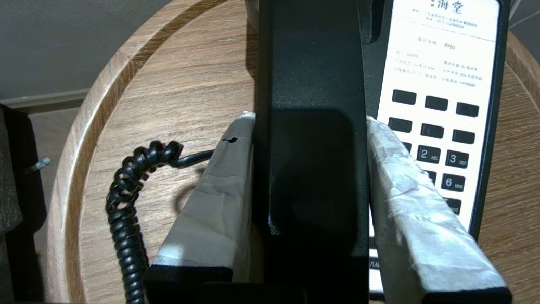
Depth to the spot at pixel (184, 20), please. Give it in cm. Reply in plain English. The depth is 24.3 centimeters.
Depth to the spot at pixel (206, 141), please. Give it in cm. Reply in plain English. The depth is 24.0 centimeters.
Depth to the spot at pixel (484, 182), please. Give it in cm. Reply in plain English. The depth is 22.1 centimeters.
Depth to the spot at pixel (474, 221), please. Give it in cm. Reply in plain English. The depth is 21.7 centimeters.
